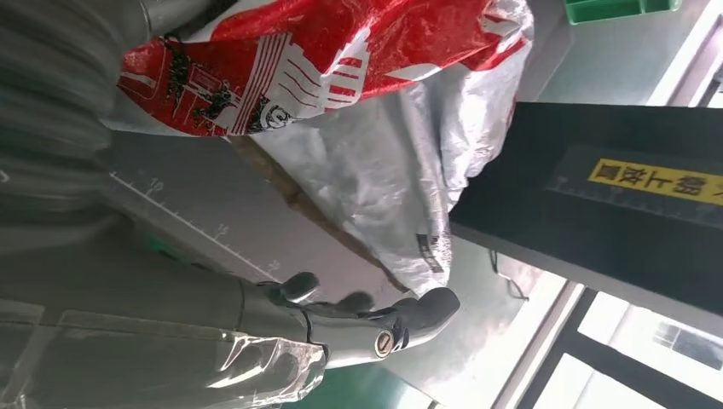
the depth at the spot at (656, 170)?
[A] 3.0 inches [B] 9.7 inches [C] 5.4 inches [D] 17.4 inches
[B]
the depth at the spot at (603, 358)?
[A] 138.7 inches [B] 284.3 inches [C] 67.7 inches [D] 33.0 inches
[C]
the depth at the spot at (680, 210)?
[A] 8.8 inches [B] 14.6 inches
[A]
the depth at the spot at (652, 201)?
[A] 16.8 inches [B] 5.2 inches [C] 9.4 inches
[C]
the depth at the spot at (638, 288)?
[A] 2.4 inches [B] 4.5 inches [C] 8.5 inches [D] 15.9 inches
[C]
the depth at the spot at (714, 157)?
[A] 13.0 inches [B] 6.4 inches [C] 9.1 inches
[C]
